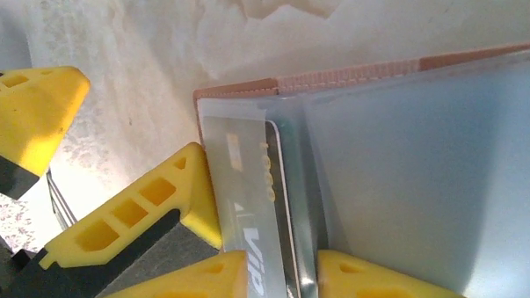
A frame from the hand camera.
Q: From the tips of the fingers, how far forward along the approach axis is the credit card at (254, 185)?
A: About 13 millimeters.
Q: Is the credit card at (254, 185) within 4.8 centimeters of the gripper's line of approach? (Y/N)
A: Y
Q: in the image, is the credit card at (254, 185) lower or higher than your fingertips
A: Higher.
